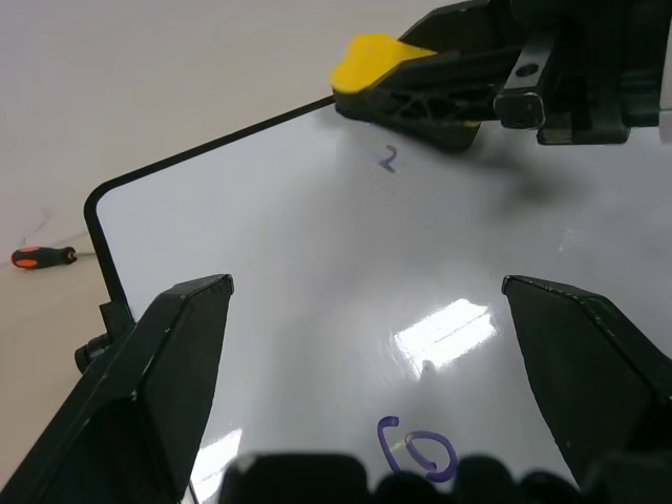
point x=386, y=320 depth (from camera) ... 158 millimetres
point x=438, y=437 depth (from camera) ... 139 millimetres
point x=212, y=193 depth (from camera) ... 183 millimetres
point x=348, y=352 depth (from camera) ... 152 millimetres
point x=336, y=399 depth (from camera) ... 145 millimetres
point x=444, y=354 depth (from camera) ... 152 millimetres
